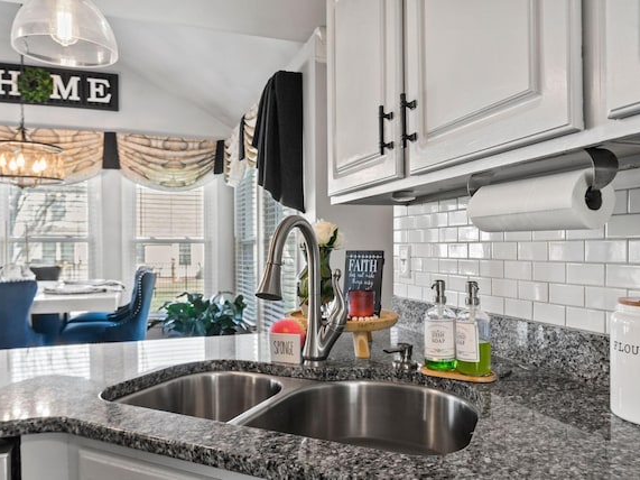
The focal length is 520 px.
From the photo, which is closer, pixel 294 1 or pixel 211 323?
pixel 294 1

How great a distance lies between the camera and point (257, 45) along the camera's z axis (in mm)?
3509

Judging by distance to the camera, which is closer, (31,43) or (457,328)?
(457,328)

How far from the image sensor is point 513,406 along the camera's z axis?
1006mm

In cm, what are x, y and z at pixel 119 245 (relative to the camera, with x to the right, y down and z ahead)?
(-218, 5, 559)

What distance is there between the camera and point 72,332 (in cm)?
373

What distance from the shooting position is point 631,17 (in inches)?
27.8

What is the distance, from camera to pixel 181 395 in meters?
1.36

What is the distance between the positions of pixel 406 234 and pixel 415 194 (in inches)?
15.7

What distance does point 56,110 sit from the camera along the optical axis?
5211 millimetres

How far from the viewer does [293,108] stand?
10.6 feet

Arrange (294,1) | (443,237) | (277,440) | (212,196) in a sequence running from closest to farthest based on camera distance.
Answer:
1. (277,440)
2. (443,237)
3. (294,1)
4. (212,196)

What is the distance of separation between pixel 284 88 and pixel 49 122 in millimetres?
3192

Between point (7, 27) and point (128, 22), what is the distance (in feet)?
4.46

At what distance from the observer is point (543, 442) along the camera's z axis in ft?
2.69

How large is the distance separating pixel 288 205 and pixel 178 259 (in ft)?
9.87

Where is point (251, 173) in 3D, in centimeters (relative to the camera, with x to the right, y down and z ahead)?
(-68, -67, 516)

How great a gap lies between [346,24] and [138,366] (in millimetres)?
1129

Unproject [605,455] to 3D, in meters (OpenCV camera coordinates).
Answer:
(0.41, 0.31, 0.76)

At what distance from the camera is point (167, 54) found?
15.4ft

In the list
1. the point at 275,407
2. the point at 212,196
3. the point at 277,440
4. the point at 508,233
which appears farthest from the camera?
the point at 212,196

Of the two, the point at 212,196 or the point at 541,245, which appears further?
the point at 212,196

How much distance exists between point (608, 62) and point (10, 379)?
142 centimetres
